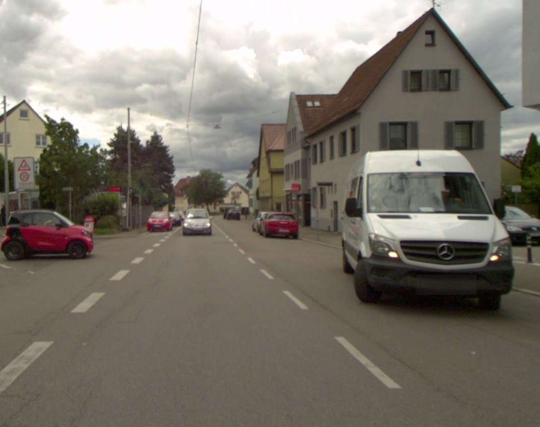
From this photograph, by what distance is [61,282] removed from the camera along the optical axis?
974 cm

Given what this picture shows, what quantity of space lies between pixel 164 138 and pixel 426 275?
2338 inches

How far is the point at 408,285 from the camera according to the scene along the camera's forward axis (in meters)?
6.85

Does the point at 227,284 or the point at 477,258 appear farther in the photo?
the point at 227,284

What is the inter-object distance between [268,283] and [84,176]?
67.5 ft

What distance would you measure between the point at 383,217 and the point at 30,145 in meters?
43.9

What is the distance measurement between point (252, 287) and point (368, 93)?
747 inches

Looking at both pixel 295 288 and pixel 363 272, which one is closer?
pixel 363 272

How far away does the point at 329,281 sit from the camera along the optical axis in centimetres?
1082

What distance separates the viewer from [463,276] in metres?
6.81

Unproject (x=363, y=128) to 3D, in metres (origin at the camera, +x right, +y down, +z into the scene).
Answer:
(4.45, -4.37, 25.38)

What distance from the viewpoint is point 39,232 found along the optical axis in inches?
506

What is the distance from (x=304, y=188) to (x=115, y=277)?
30172 mm

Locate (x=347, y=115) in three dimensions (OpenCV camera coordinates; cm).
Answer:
(380, -529, 2626)

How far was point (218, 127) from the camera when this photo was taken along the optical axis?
34096 mm

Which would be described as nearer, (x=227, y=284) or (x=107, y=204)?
(x=227, y=284)

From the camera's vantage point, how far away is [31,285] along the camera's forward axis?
936 cm

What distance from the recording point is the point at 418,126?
25.9m

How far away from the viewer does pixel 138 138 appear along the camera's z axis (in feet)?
204

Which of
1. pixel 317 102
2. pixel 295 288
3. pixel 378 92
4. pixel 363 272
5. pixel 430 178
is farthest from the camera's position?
pixel 317 102

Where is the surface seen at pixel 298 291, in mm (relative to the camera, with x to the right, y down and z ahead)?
(433, 1523, 9395)

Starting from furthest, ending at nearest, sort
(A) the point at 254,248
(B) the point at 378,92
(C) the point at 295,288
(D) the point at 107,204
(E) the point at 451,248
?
(D) the point at 107,204, (B) the point at 378,92, (A) the point at 254,248, (C) the point at 295,288, (E) the point at 451,248

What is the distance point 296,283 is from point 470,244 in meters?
4.19
